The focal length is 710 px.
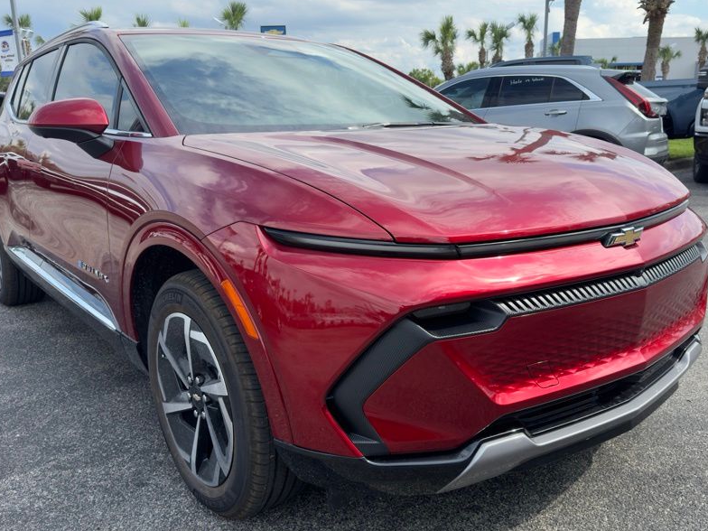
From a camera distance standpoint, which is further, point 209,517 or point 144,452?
point 144,452

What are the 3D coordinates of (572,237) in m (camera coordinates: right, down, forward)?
(0.58, -0.08, 1.87)

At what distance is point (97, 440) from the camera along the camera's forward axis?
9.32ft

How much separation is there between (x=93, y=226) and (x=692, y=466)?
7.98 ft

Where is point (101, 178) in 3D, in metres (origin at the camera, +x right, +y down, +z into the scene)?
(-0.95, -0.33, 2.71)

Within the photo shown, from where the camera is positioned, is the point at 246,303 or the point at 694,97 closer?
the point at 246,303

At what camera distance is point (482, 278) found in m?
1.69

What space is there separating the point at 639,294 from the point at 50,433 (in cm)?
232

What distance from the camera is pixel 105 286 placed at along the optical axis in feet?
9.21

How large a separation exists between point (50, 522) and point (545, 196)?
1.84 meters

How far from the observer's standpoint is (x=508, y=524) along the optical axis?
2.22 metres

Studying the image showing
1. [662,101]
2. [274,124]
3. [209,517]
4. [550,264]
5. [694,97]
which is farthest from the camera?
[694,97]

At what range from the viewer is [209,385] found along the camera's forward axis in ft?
7.09

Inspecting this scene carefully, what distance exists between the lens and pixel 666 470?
2503 mm

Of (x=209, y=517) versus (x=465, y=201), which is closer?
(x=465, y=201)

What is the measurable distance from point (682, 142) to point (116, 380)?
14310 millimetres

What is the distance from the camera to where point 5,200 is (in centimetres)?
412

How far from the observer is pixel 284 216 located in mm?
1854

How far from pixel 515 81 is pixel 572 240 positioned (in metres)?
7.79

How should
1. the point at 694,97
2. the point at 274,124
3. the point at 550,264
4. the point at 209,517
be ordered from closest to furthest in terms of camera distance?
the point at 550,264, the point at 209,517, the point at 274,124, the point at 694,97

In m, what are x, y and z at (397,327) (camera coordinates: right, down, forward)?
(0.10, 0.14, 1.66)

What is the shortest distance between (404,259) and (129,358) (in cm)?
146

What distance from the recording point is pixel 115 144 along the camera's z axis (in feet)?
8.79
